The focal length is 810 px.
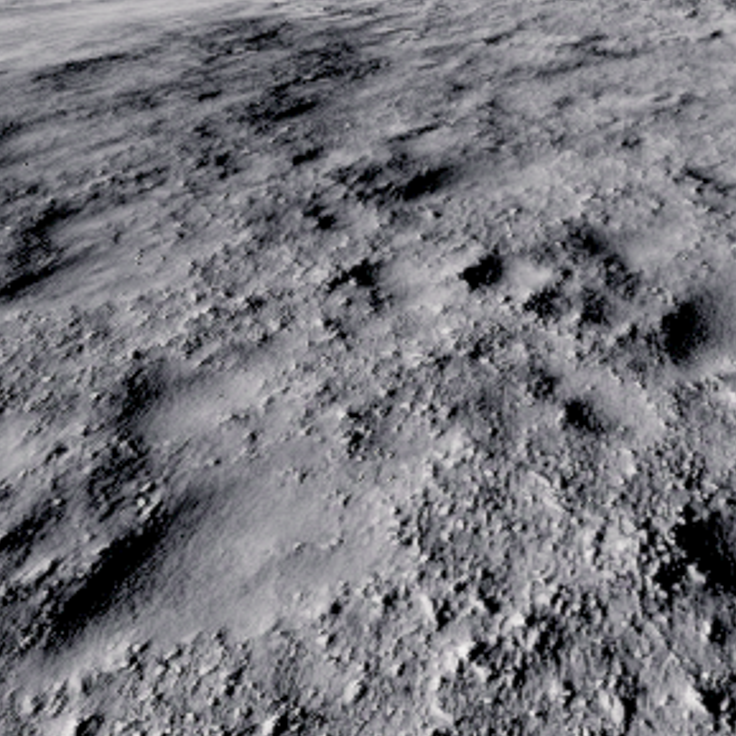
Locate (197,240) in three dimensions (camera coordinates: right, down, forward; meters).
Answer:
(-1.62, -1.30, 8.44)

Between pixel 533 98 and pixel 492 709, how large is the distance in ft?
33.9

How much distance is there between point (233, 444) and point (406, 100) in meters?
8.56

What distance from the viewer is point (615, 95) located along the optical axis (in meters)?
11.8

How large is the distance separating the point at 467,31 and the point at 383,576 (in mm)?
15829

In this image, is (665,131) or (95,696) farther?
(665,131)

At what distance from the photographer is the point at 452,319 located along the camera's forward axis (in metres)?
6.49

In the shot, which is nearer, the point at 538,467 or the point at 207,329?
the point at 538,467

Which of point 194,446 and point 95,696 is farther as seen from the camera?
point 194,446

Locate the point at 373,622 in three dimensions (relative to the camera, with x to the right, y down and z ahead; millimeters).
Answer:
(61, 1216, 4112)

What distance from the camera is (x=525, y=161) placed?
954cm

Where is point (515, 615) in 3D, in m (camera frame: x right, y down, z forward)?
(0.74, 1.19, 4.00)

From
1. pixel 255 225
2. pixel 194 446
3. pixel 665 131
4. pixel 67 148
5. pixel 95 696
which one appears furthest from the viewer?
pixel 67 148

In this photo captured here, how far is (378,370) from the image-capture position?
6.00 m

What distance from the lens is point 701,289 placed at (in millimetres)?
6421

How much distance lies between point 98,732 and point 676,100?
10.8 m

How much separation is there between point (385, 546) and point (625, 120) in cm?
824

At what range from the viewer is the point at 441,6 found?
2143cm

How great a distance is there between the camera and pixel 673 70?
12930 millimetres

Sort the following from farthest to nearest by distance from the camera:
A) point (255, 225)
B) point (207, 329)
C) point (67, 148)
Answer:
1. point (67, 148)
2. point (255, 225)
3. point (207, 329)

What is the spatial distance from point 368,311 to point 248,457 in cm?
189

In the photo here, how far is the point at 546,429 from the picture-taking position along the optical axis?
5.16 metres

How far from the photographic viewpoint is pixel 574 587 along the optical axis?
4.08 m
